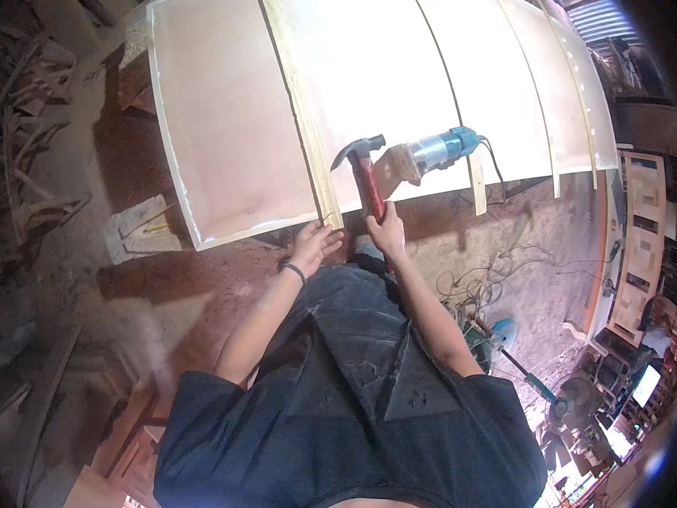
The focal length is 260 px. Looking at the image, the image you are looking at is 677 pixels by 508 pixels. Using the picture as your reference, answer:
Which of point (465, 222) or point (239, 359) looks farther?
point (465, 222)

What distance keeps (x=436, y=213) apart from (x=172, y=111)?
1320mm

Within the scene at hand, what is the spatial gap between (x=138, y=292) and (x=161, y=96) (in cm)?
141.9

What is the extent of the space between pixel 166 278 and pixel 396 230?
1.389 m

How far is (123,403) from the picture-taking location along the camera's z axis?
1.317 metres

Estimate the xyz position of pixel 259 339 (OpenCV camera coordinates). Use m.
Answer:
(-0.137, 0.151, 0.428)

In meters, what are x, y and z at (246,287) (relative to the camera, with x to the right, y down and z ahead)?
(-0.540, 0.197, 1.458)

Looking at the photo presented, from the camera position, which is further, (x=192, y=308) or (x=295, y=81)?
(x=192, y=308)

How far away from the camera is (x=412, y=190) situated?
616mm

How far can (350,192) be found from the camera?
59.3 cm

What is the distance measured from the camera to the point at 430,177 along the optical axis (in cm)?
64.4

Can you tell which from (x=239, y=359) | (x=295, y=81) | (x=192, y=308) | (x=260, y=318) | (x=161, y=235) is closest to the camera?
(x=239, y=359)

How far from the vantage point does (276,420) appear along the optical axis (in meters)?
0.204

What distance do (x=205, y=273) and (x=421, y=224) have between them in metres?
1.238

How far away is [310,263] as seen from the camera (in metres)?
0.550

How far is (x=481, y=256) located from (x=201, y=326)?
1.876 m

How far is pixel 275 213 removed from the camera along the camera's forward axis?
58.5cm

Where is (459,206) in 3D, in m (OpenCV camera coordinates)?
(0.764, -0.300, 1.492)

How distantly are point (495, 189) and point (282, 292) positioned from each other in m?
1.541

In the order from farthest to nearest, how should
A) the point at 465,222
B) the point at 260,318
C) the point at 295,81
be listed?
the point at 465,222
the point at 295,81
the point at 260,318

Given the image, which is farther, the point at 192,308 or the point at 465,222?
the point at 465,222

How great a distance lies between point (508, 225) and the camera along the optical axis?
1.522 m

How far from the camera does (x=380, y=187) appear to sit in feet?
1.974
